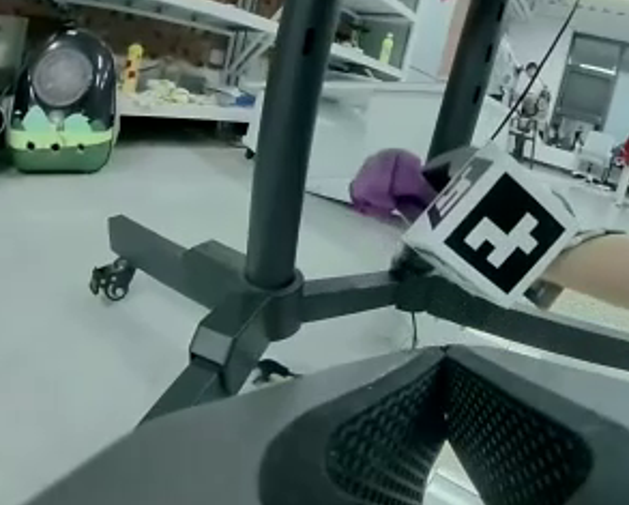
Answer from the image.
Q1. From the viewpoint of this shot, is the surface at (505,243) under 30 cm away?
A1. yes

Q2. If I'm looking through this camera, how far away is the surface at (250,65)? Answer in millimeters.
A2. Roughly 1970 mm.

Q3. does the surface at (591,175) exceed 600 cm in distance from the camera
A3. no

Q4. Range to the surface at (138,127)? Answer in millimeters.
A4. Close to 1705 mm.

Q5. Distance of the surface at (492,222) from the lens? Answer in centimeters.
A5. 14.8 cm or so.

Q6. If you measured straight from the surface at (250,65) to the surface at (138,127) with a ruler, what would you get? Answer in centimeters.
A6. Approximately 78.9 cm.

